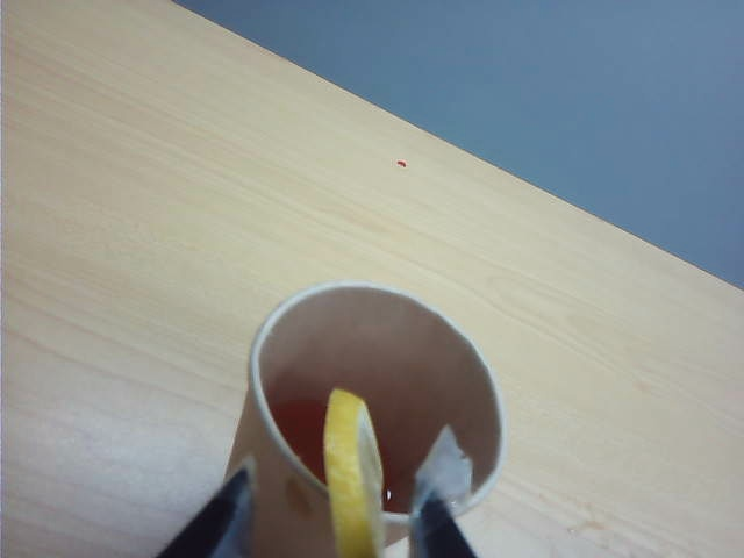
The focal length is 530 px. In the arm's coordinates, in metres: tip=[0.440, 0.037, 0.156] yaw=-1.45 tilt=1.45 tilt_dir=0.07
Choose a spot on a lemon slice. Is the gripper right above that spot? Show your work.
Lemon slice: at (350, 442)
Spot straight below the gripper: (330, 491)
Offset right in the picture ~ 0.001 m
Offset up in the picture ~ 0.008 m
Picture right, in the arm's axes = (cos(yaw), sin(yaw)) = (cos(-1.45), sin(-1.45)) = (0.121, -0.993)
Picture up, in the arm's axes = (-sin(yaw), cos(yaw)) = (0.993, 0.121)
Move = offset right * picture right + offset up * picture up = 0.001 * (0.121, -0.993) + 0.008 * (0.993, 0.121) = (0.008, 0.000) m
New position = tip + move = (0.440, 0.037) + (0.008, 0.000) = (0.448, 0.037) m
Distance to move = sqrt(0.008**2 + 0.000**2) = 0.008 m
Lined up (within 0.02 m)? 0.008 < 0.02, so yes
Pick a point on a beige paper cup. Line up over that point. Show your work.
Beige paper cup: at (367, 340)
Spot straight below the gripper: (330, 491)
Offset right in the picture ~ 0.016 m
Offset up in the picture ~ 0.078 m
Picture right, in the arm's axes = (cos(yaw), sin(yaw)) = (cos(-1.45), sin(-1.45)) = (0.121, -0.993)
Picture up, in the arm's axes = (-sin(yaw), cos(yaw)) = (0.993, 0.121)
Move = offset right * picture right + offset up * picture up = 0.016 * (0.121, -0.993) + 0.078 * (0.993, 0.121) = (0.079, -0.006) m
New position = tip + move = (0.440, 0.037) + (0.079, -0.006) = (0.519, 0.031) m
Distance to move = sqrt(0.079**2 + (-0.006)**2) = 0.079 m
Lined up before the move (within 0.02 m)? 0.079 >= 0.02, so no
